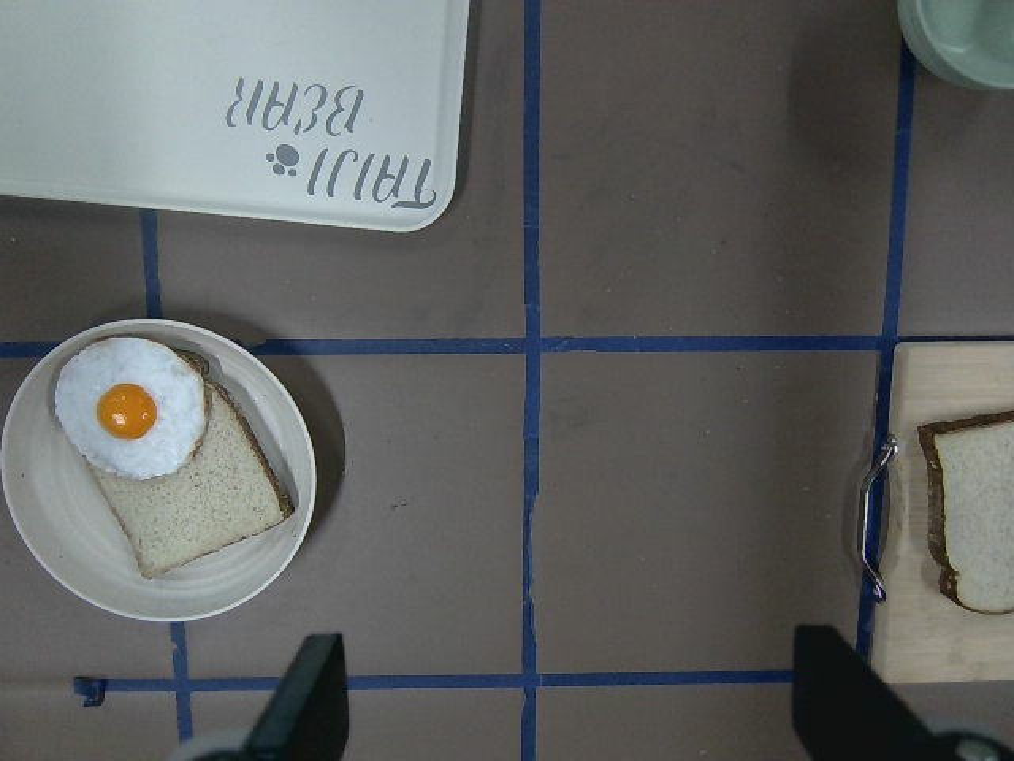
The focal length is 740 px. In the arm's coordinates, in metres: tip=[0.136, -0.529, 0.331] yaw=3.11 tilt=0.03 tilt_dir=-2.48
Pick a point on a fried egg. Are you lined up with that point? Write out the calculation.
Fried egg: pixel (132, 405)
Where the gripper would land: (518, 421)
Offset right in the image: about -0.238 m
Offset up in the image: about 0.021 m
Image right, in the arm's axes = (cos(yaw), sin(yaw)) = (cos(3.11), sin(3.11)) = (-1.000, 0.032)
Image up, in the arm's axes = (-sin(yaw), cos(yaw)) = (-0.032, -1.000)
Move = offset right * image right + offset up * image up = -0.238 * (-1.000, 0.032) + 0.021 * (-0.032, -1.000) = (0.237, -0.029) m
New position = tip + move = (0.136, -0.529) + (0.237, -0.029) = (0.373, -0.558) m
Length of the move = sqrt(0.237^2 + (-0.029)^2) = 0.239 m
Lined up (within 0.02 m)? 0.239 >= 0.02, so no
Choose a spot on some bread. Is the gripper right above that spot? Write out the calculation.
Bread: pixel (970, 452)
Where the gripper would land: (518, 421)
Offset right in the image: about 0.294 m
Offset up in the image: about -0.026 m
Image right, in the arm's axes = (cos(yaw), sin(yaw)) = (cos(3.11), sin(3.11)) = (-1.000, 0.032)
Image up, in the arm's axes = (-sin(yaw), cos(yaw)) = (-0.032, -1.000)
Move = offset right * image right + offset up * image up = 0.294 * (-1.000, 0.032) + (-0.026) * (-0.032, -1.000) = (-0.293, 0.035) m
New position = tip + move = (0.136, -0.529) + (-0.293, 0.035) = (-0.157, -0.494) m
Length of the move = sqrt((-0.293)^2 + 0.035^2) = 0.295 m
Lined up (within 0.02 m)? 0.295 >= 0.02, so no
